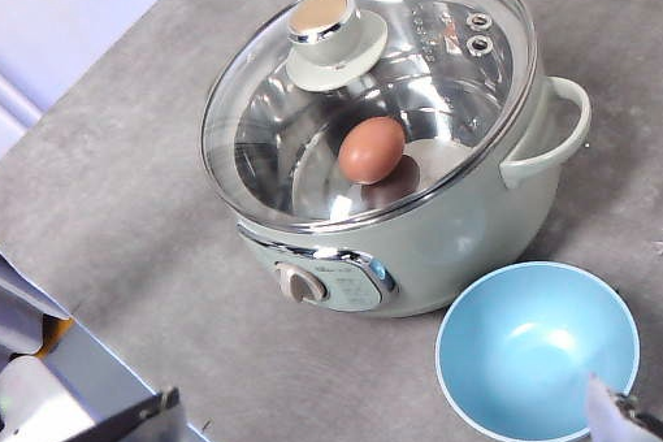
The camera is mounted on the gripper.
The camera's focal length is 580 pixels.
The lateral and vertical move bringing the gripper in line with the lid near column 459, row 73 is 5 cm to the right and 6 cm up.
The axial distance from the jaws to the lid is 37 cm.
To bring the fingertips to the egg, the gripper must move 1 cm to the left, 1 cm up and 33 cm forward.
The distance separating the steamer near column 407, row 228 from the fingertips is 22 cm.
